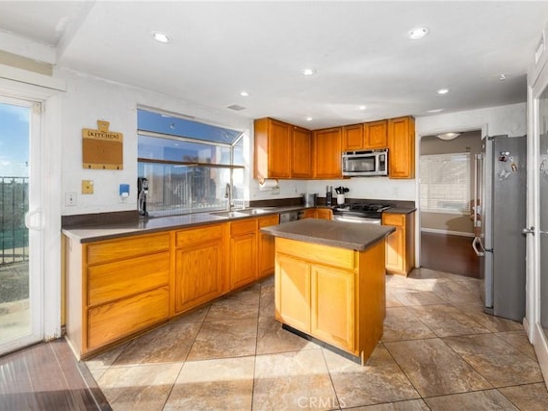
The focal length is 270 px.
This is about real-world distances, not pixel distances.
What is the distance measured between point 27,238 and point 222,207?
219 centimetres

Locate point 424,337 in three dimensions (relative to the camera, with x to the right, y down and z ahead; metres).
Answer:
(1.25, 1.10, 2.31)

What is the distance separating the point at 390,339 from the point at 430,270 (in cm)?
225

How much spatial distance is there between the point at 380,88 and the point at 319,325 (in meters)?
2.42

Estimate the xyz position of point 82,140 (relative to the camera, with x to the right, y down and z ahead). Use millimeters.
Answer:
(-1715, -585, 2374)

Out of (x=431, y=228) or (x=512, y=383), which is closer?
(x=512, y=383)

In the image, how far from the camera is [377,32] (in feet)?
6.01

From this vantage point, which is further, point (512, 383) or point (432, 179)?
point (432, 179)

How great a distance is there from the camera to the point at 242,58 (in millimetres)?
2174

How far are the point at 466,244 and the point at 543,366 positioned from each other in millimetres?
4490

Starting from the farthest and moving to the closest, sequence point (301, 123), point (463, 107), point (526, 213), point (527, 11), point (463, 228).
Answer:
point (463, 228)
point (301, 123)
point (463, 107)
point (526, 213)
point (527, 11)

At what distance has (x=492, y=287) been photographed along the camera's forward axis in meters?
2.75

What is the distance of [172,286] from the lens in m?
2.46

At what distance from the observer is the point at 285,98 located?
3195 millimetres

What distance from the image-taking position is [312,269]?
210 centimetres

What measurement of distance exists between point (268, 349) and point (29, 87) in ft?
9.05

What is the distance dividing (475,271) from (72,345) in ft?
16.2

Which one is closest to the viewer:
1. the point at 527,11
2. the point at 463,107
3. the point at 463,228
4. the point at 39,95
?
the point at 527,11

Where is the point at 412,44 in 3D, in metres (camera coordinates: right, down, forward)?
(1.00, -1.16, 2.00)

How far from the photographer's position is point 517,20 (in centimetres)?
175

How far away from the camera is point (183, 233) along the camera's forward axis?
2536 millimetres

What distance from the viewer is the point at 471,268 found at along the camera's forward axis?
4.25 metres
